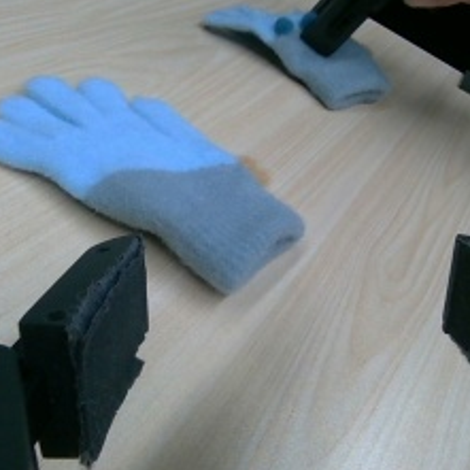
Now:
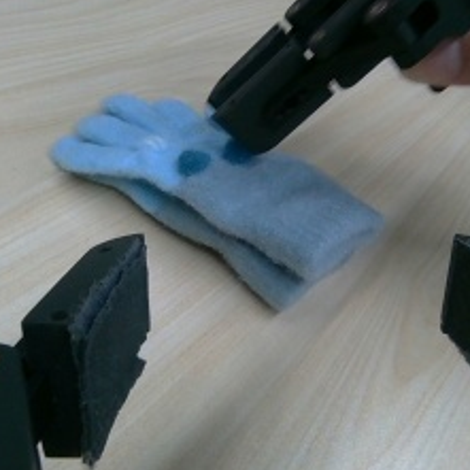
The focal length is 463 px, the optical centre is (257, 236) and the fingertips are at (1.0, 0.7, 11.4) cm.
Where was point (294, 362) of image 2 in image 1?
[244, 350]
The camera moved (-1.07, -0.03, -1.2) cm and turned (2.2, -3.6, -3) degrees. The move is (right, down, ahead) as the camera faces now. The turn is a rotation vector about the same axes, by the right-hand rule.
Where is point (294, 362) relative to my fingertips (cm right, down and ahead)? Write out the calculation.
Match in image 1: (244, 350)
Lens distortion: small
Corrected for the turn = (244, 350) rotated by (-2.2, 3.6, 3) degrees = (267, 369)
Disparity in x = 267 - 294 = -27 px
Pixels from centre = 267 - 257 = 10 px
Depth = (focal length × move right - pixels from centre × move ahead) / disparity = (463 × (-1.07) - 10 × (-1.2)) / (-27) = (-495.41 - (-12)) / (-27) = -483.41 / (-27) = 17.9 cm
Right of the camera = (x - centre x) × depth / focal length = (294 - 257) × 17.9 / 463 = 1.4 cm
Down from the camera = (y - centre y) × depth / focal length = (362 - 236) × 17.9 / 463 = 4.9 cm
From the fingertips = (right, down, depth) - fingertips = (1.4, 4.9, 17.9) - (1.0, 0.7, 11.4) = (0.4, 4.2, 6.5) cm
Between the fingers? no
